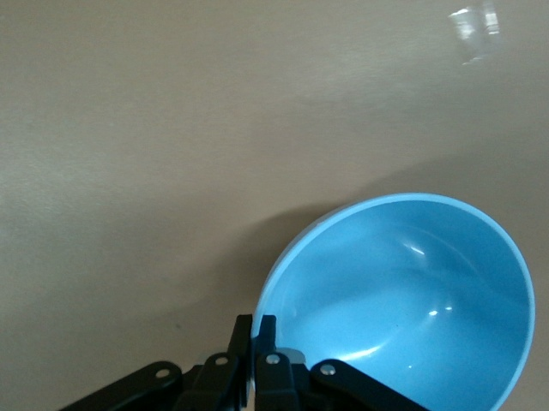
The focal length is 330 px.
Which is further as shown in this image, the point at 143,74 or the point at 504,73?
the point at 504,73

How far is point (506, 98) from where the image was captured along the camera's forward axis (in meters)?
0.205

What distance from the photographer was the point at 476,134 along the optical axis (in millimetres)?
206

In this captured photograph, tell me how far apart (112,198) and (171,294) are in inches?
2.62

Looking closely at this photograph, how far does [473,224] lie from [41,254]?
0.225 meters

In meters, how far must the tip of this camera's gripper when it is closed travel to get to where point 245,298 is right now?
0.043

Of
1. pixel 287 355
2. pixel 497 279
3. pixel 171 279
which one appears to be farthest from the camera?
pixel 171 279

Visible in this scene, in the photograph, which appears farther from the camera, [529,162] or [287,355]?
[529,162]

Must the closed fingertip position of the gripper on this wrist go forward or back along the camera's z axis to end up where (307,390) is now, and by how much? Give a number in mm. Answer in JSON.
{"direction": "back", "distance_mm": 57}

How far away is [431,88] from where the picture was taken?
19.8 cm

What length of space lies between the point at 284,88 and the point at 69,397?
0.231 m

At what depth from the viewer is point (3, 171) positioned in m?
0.179

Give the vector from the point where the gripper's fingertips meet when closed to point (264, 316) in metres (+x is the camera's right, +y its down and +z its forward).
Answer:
(0.004, -0.011, -0.006)

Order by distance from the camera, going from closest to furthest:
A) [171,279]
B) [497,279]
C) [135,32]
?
[497,279], [135,32], [171,279]

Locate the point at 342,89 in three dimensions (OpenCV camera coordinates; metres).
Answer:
(0.038, -0.070, 0.192)

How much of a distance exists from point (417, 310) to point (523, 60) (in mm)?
166

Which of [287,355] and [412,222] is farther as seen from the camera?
[412,222]

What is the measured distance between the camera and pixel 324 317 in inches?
7.16

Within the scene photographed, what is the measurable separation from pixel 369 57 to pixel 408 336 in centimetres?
15.9

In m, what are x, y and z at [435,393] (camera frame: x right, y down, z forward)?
(0.079, 0.093, 0.165)

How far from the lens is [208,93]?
18.4 centimetres

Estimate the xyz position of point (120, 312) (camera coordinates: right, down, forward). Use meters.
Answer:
(-0.095, 0.063, 0.200)

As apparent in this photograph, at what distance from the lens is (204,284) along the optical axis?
0.662 ft

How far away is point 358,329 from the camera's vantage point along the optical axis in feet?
0.604

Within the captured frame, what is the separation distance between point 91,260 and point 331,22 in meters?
0.194

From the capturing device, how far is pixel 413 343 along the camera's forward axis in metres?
0.179

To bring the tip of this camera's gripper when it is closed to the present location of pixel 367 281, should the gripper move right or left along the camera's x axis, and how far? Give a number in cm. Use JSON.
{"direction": "right", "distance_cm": 6.0}
